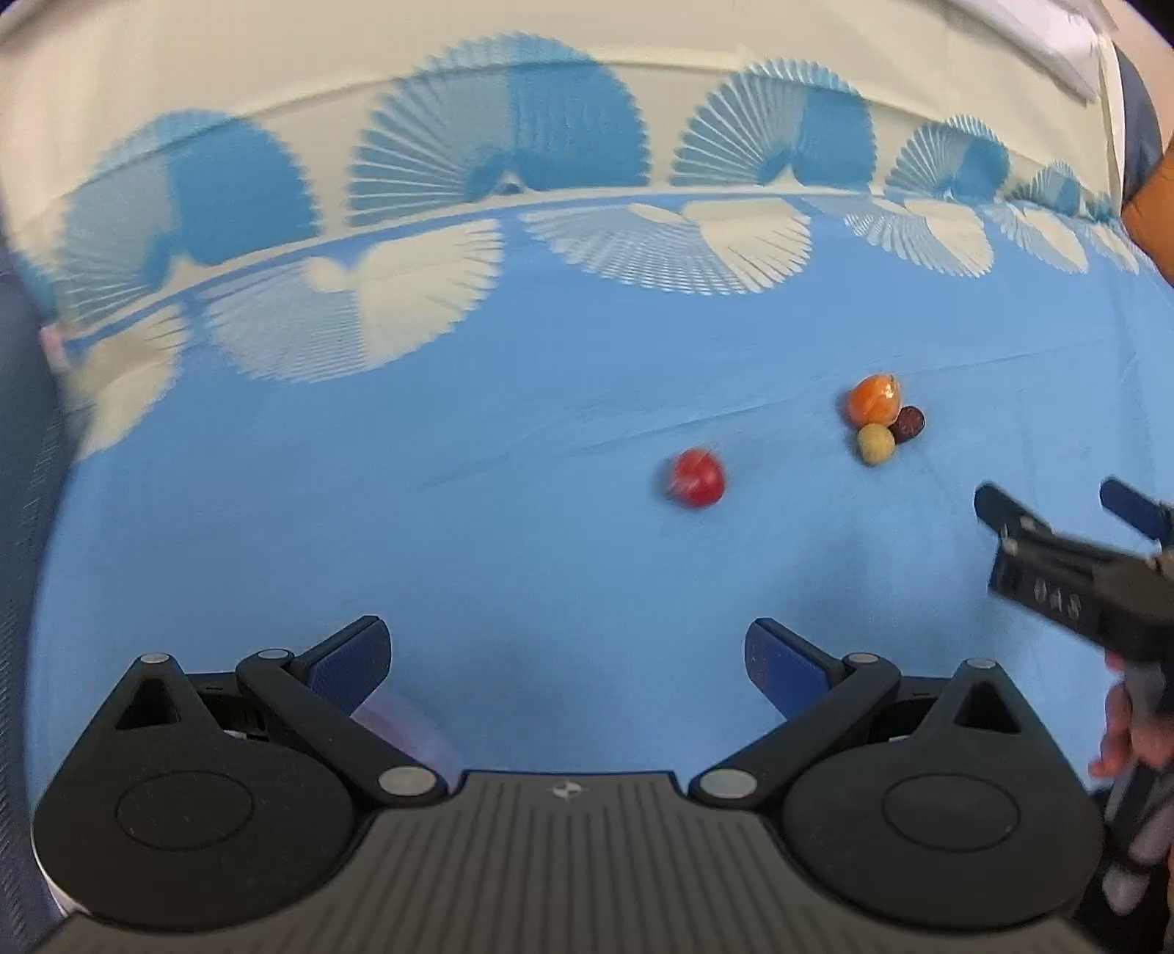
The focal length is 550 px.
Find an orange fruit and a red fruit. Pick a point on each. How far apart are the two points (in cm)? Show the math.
Orange fruit: pixel (874, 402), depth: about 30.9 cm
Red fruit: pixel (698, 481), depth: about 28.7 cm
Difference across the image: about 13.6 cm
Depth difference = 30.9 - 28.7 = 2.2 cm
Total distance = sqrt(difference across the image^2 + depth difference^2) = sqrt(13.6^2 + 2.2^2) = 13.8 cm
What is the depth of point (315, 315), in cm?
39.1
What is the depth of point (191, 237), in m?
0.344
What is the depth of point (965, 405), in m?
0.338
